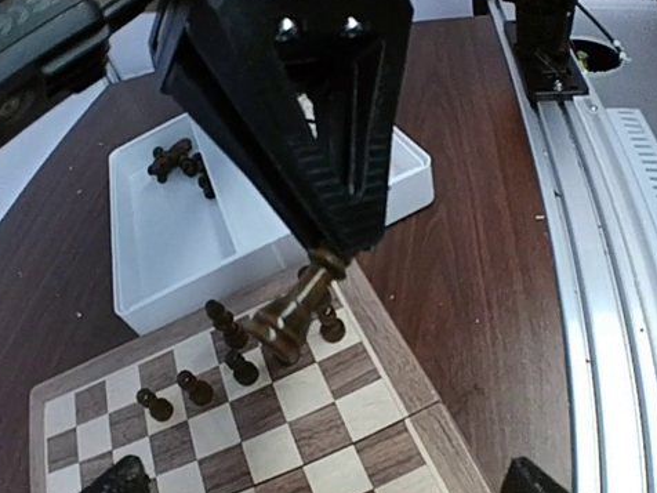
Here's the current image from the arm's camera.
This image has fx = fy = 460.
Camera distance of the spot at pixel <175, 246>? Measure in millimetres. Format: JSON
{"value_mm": 419}

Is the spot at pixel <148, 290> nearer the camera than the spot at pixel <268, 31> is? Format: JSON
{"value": false}

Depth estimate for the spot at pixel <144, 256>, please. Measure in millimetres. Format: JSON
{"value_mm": 422}

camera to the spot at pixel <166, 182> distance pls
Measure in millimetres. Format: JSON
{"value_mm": 494}

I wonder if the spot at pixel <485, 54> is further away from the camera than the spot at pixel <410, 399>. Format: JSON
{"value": true}

